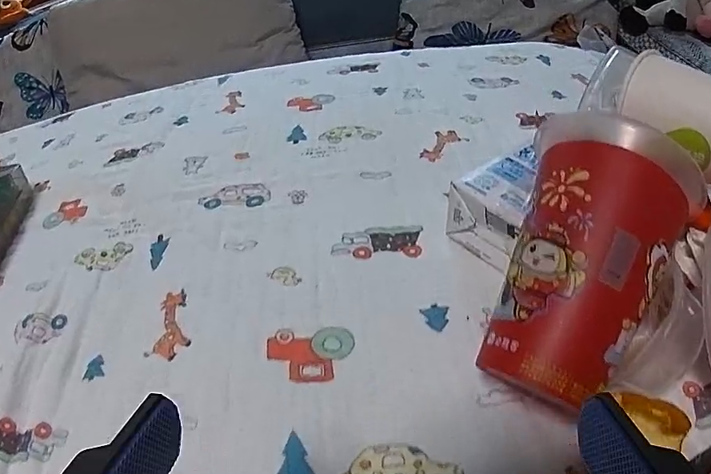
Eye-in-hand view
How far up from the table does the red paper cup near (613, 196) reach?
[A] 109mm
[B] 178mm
A
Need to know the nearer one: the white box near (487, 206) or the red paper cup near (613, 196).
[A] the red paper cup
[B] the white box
A
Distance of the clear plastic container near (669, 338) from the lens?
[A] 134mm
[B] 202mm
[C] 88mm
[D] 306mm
B
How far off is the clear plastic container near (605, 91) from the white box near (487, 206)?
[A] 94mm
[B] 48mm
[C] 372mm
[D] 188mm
A
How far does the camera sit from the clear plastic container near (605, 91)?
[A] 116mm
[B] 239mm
B
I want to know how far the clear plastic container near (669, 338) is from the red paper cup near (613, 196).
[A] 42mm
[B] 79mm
B
